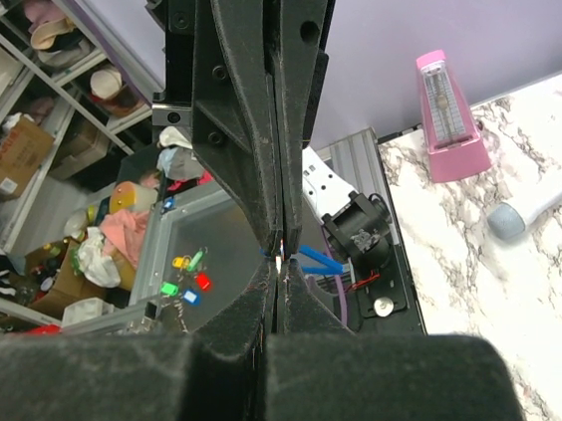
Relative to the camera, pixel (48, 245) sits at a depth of 2.02m.
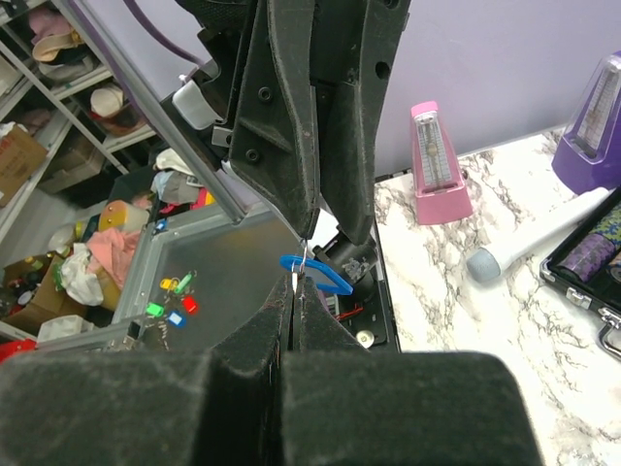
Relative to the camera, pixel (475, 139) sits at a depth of 0.76m.
